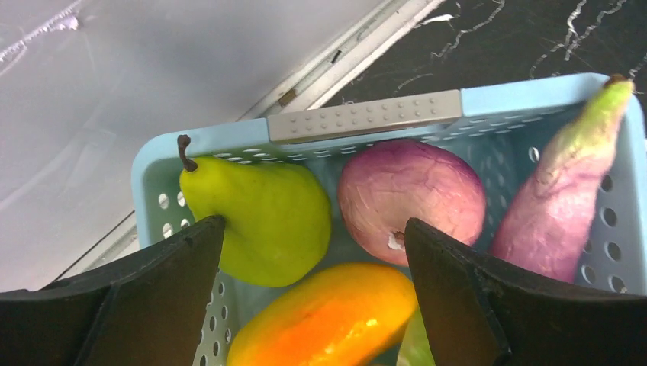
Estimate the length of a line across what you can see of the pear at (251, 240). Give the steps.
True size: about 6.1 cm
Endpoints: (248, 283), (259, 164)
Size in the image = sqrt((259 - 248)^2 + (283 - 164)^2) = 120 px
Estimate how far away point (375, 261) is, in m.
0.21
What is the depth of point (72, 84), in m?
0.12
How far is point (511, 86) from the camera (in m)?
0.13
